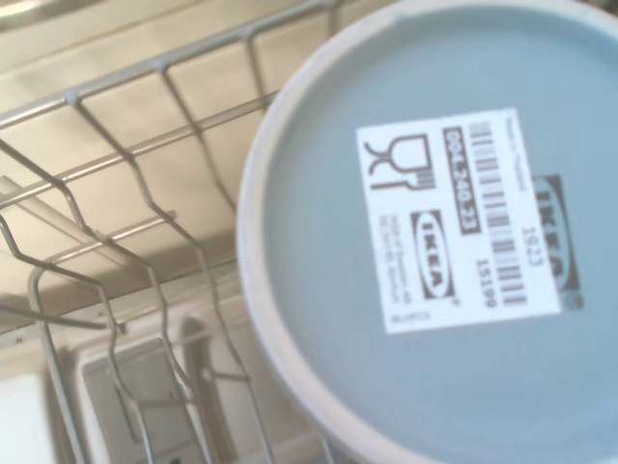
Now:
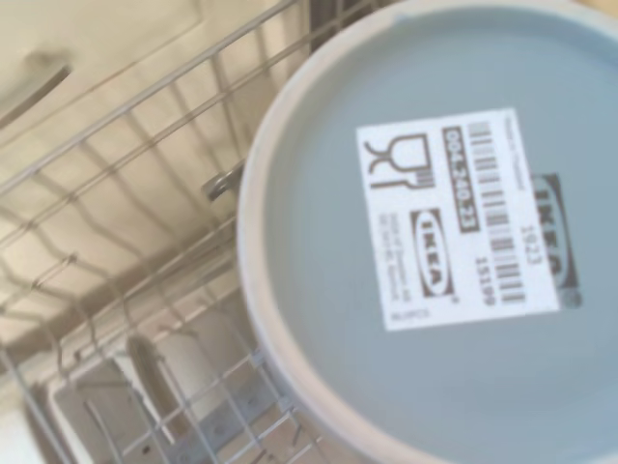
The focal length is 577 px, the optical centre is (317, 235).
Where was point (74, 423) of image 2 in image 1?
[99, 408]
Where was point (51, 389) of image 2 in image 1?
[82, 358]
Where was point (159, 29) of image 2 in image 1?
out of view
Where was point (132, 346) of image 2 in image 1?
[188, 330]
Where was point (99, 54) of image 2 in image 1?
out of view
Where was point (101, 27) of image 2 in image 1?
out of view
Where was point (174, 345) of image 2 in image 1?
[235, 342]
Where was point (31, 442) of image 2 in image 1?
[43, 419]
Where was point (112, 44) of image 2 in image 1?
out of view
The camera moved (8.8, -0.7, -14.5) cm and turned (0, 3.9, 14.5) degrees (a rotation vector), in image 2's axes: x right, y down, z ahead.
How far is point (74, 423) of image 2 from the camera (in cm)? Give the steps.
Same point in image 1: (99, 408)
Lens distortion: small
Without the rotation = (99, 408) rotated by (0, -3.9, -14.5) degrees = (106, 468)
Shift in y = 468 − 423 = 45 px
Pixels from centre = 468 − 235 = 233 px
Depth = (focal length × move down − pixels from centre × move ahead) ÷ shift = (577 × (-0.7) − 233 × (-14.5)) ÷ 45 = (-403.9 − (-3378.5)) ÷ 45 = 2974.6 ÷ 45 = 66.1 cm
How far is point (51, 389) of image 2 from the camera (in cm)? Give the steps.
Same point in image 1: (82, 358)
Lens distortion: small
Without the rotation = (82, 358) rotated by (0, -3.9, -14.5) degrees = (75, 423)
Shift in y = 423 − 389 = 34 px
Pixels from centre = 423 − 235 = 188 px
Depth = (focal length × move down − pixels from centre × move ahead) ÷ shift = (577 × (-0.7) − 188 × (-14.5)) ÷ 34 = (-403.9 − (-2726)) ÷ 34 = 2322.1 ÷ 34 = 68.3 cm
